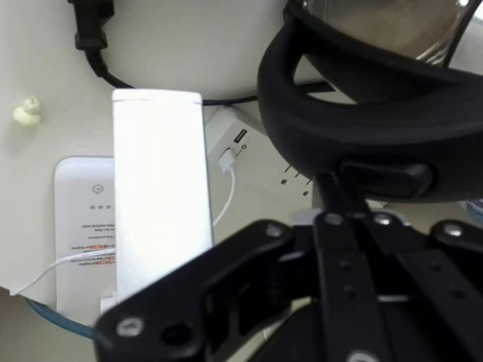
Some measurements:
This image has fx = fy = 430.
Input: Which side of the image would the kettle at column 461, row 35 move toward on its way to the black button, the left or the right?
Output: left
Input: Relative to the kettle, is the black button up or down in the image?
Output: down
